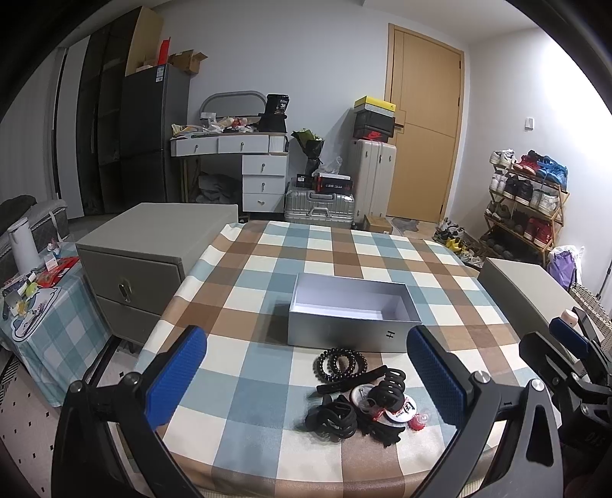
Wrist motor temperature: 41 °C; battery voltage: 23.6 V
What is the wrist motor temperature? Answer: 41 °C.
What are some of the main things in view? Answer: A table with a checked cloth, an open grey box, black coiled items, a shoe rack, cabinets, a white desk, suitcases and a door.
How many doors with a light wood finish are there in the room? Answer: One.
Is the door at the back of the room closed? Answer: Yes, it is closed.
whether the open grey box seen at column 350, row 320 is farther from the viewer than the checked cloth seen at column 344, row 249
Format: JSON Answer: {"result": false}
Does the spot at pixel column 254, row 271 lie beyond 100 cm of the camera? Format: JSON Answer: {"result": false}
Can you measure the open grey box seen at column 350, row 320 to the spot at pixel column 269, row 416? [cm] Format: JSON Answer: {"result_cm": 15.4}
